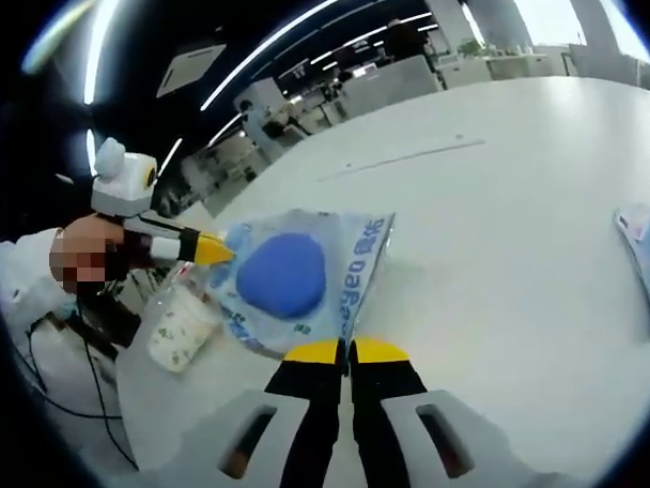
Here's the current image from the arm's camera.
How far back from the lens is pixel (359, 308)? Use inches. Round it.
5 inches
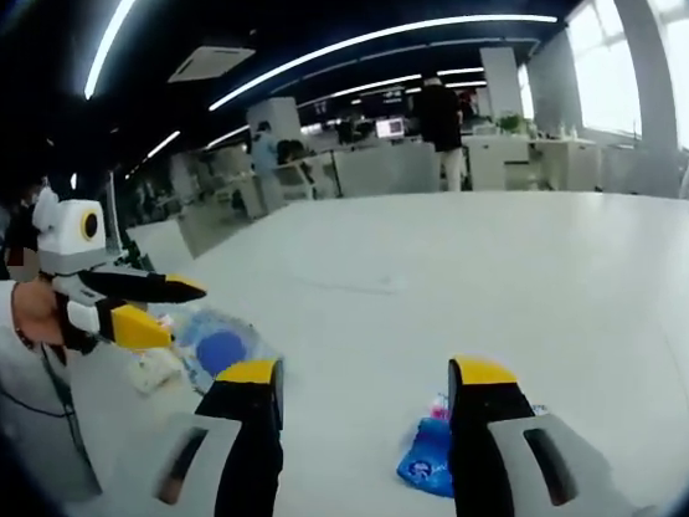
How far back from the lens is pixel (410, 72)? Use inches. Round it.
164 inches
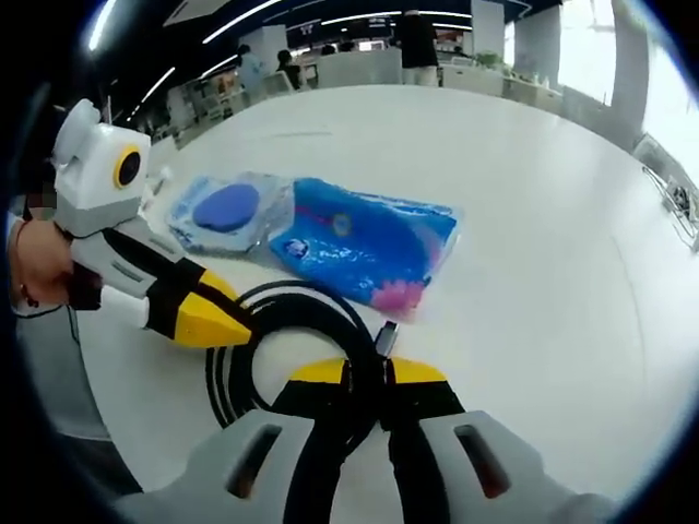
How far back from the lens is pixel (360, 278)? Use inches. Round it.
6 inches
